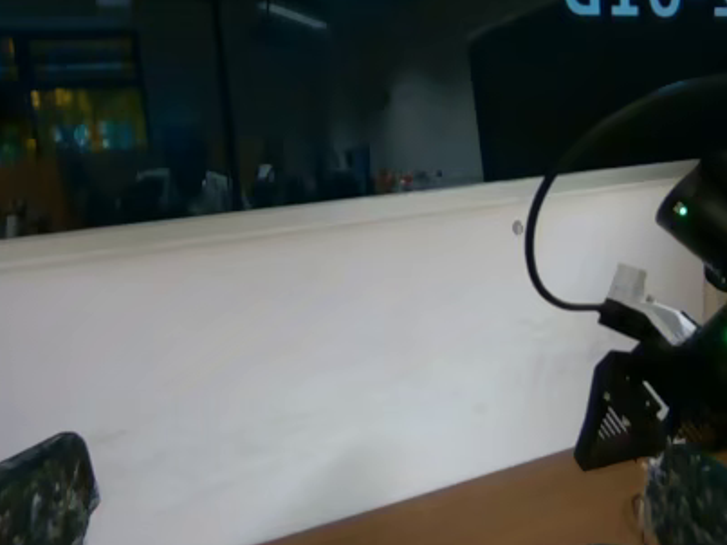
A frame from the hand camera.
Question: Give an estimate of the distance between pixel (264, 116) and pixel (119, 506). Measure in millimeters.
Answer: around 455 mm

Question: Can you tell if pixel (9, 430) is more than 300 mm away from the camera? Answer yes or no.
Answer: yes

Question: Pixel (632, 443) vs pixel (448, 311): is the first one nearer the camera? Answer yes or no.
Answer: yes

Question: In this picture, how far from the camera is pixel (91, 289) (millimeters)?
Answer: around 605 mm

Question: How far is pixel (119, 506) from where the picture was taken (millimeters)?
Answer: around 640 mm

Question: What's the range from the camera to pixel (264, 116) (millimeters)?
Answer: around 670 mm

